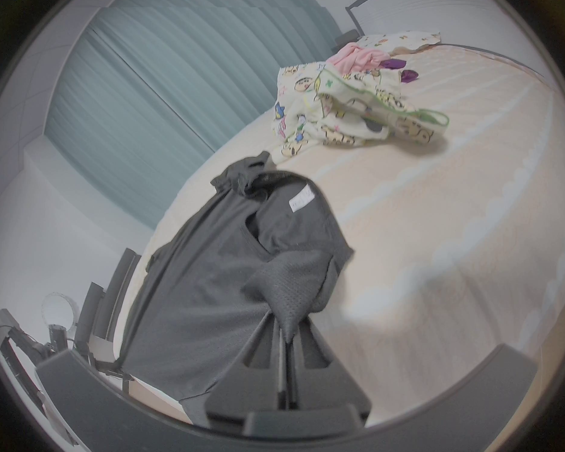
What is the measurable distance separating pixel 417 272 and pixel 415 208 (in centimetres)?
5.1

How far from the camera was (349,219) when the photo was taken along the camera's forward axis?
0.427 feet

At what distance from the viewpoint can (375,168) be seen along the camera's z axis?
144 mm

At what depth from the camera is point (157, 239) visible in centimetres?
62.4

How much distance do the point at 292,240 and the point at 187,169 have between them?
1.878 metres

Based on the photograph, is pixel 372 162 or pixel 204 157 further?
pixel 204 157

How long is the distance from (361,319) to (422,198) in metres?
0.103

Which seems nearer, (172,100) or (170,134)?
(172,100)

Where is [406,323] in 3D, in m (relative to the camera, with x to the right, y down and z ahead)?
(0.072, 0.056, 0.066)

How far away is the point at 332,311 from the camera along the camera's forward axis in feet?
0.315

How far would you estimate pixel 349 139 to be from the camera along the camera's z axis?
171 mm

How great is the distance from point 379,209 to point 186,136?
71.06 inches

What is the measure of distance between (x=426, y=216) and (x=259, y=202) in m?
0.192

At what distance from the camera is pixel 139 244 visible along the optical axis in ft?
5.736

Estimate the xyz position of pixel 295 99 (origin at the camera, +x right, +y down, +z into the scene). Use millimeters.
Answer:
(27, -253, 262)

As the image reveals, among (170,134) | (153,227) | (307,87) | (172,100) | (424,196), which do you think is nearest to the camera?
(424,196)

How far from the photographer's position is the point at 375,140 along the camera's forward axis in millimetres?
165

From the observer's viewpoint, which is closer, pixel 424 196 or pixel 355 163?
pixel 424 196

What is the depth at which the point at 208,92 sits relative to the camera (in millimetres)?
1059

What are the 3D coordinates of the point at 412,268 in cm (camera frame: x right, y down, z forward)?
(8.3, 2.7, 8.1)

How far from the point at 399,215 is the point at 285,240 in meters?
0.101

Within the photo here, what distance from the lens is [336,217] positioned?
13.9cm

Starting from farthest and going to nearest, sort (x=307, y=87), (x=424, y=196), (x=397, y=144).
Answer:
(x=307, y=87) → (x=397, y=144) → (x=424, y=196)
